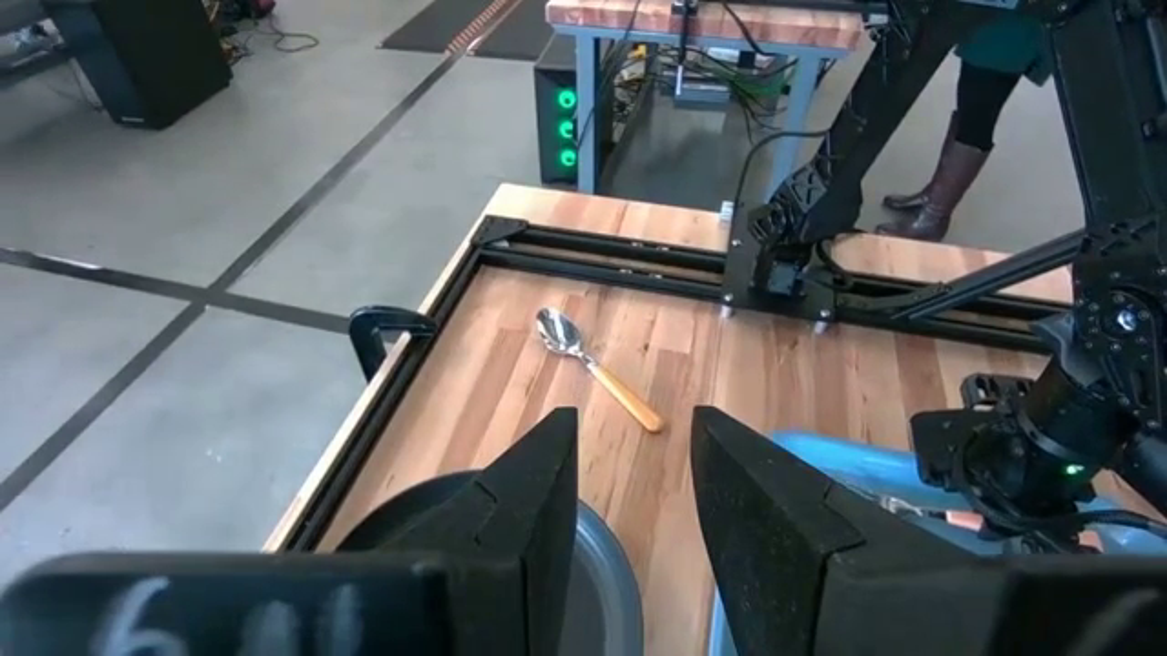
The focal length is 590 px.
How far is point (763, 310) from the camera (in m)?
0.690
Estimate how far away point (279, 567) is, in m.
0.035
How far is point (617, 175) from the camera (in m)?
2.411
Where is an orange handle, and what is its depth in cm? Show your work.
Pixel: (646, 416)
Opposite edges: (592, 362), (660, 430)
Size in the image = √((660 − 592)² + (430 − 362)²) = 96 px
True size ≈ 10.4 cm
Distance = focal length × true size ÷ size in the image = 590 × 10.4 ÷ 96 = 63.9 cm
